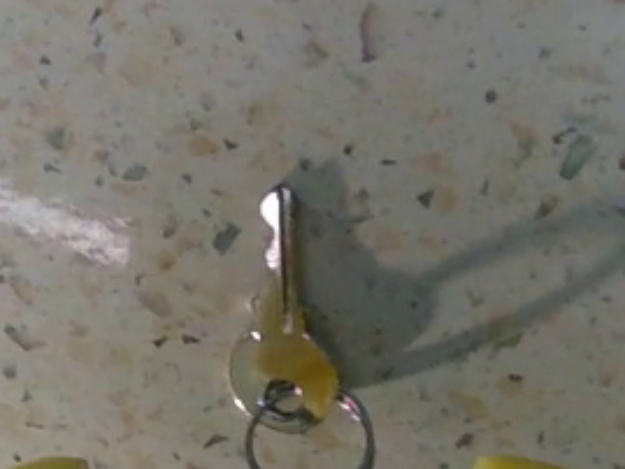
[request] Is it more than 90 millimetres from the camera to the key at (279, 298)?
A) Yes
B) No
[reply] A)
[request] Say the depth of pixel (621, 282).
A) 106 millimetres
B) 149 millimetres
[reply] A)
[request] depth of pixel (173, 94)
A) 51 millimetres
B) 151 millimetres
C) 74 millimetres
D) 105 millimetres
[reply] D)
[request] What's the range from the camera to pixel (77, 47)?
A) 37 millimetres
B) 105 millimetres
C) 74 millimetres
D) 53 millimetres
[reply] B)
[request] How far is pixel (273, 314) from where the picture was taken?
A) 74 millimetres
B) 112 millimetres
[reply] B)
